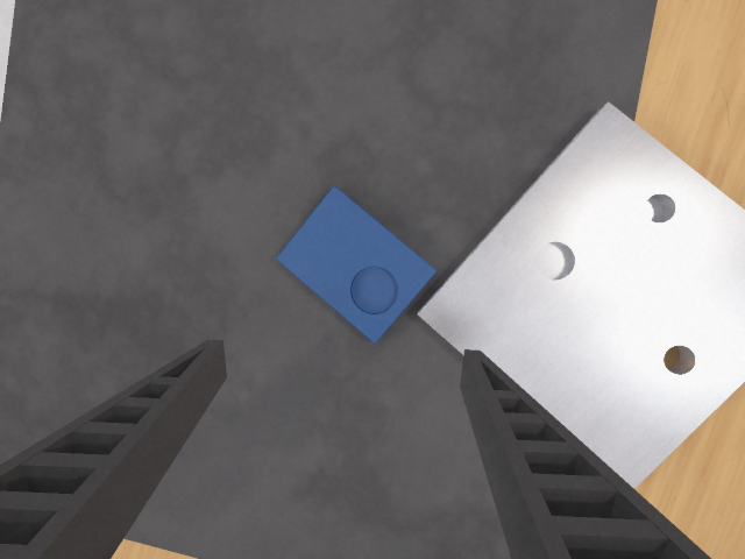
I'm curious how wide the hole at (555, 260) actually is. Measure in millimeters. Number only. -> 19
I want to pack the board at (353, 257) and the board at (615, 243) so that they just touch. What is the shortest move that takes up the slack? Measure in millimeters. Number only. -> 7
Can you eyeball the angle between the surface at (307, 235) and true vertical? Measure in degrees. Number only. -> 90
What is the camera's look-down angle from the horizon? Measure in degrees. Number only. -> 83
